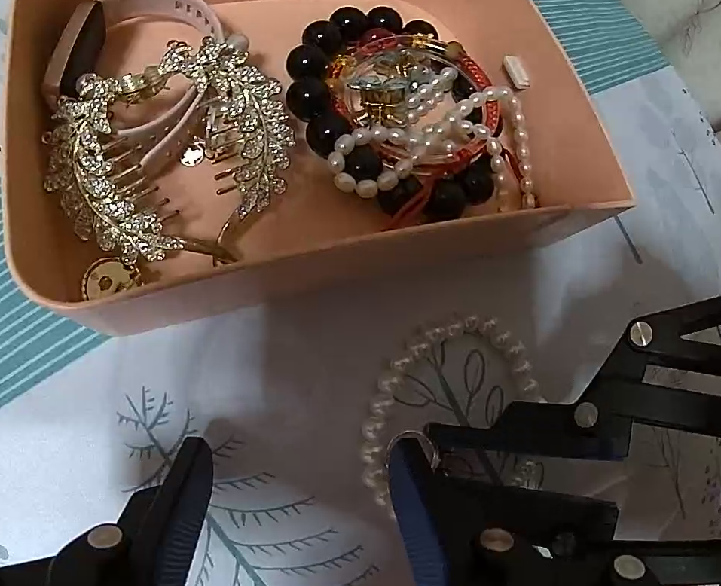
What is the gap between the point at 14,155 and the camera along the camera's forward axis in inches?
3.25

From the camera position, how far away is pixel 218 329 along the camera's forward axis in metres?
0.130

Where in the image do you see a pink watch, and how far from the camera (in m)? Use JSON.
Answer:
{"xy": [154, 11], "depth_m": 0.137}

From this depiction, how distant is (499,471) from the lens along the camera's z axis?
0.493 ft

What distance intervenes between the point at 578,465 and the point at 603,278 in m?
0.081

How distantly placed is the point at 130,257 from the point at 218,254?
0.026 m

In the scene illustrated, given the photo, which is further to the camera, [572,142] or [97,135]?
[572,142]

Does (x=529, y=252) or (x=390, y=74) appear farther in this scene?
(x=529, y=252)

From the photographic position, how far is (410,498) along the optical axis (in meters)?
0.099

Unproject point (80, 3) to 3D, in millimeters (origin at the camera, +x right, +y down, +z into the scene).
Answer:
(-88, -101, 112)

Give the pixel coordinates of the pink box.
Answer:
[297, 282]

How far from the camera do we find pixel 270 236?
0.138 meters

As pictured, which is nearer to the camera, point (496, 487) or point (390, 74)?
point (496, 487)

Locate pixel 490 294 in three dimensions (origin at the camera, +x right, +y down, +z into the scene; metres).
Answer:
(0.047, 0.000, 0.163)

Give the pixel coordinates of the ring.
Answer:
(413, 441)

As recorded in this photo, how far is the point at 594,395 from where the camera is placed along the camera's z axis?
0.116 meters

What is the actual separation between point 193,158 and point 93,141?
0.111ft

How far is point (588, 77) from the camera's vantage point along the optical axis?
0.735ft

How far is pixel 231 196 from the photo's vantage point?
13.7cm

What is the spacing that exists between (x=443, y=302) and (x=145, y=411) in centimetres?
10.1
